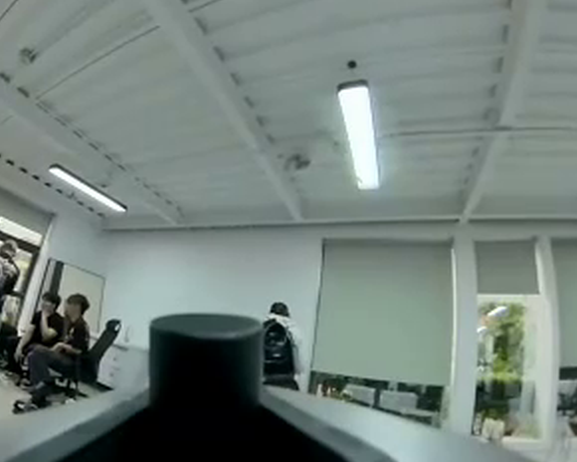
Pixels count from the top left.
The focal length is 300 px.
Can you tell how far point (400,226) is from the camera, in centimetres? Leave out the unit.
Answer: 371.1
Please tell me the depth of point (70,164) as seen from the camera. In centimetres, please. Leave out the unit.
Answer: 317.4
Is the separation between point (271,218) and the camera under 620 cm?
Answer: Yes.
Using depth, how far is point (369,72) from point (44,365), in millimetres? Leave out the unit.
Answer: 3918
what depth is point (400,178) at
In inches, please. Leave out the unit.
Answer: 123.4
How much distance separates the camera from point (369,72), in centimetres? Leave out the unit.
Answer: 196.6
